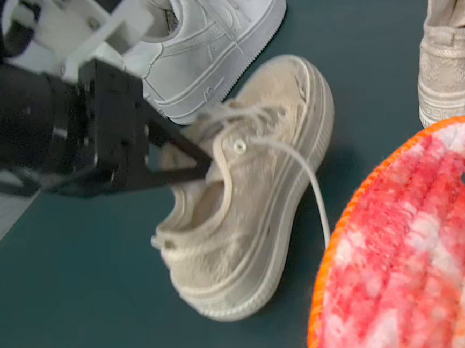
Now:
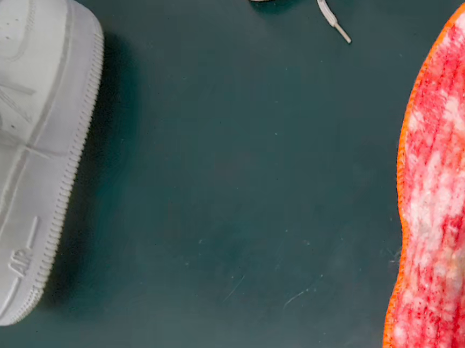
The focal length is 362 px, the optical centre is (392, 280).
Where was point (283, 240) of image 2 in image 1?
hidden
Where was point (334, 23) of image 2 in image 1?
hidden
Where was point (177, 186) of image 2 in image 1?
hidden
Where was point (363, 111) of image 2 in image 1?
hidden
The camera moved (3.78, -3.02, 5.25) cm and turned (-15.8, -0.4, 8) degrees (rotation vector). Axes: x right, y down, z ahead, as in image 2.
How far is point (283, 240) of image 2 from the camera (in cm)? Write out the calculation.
Same point in image 1: hidden, so can't triangulate
Depth by eye ≈ 24.9 cm
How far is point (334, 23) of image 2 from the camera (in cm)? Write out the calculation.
Same point in image 1: hidden, so can't triangulate
Depth by eye ≈ 26.4 cm
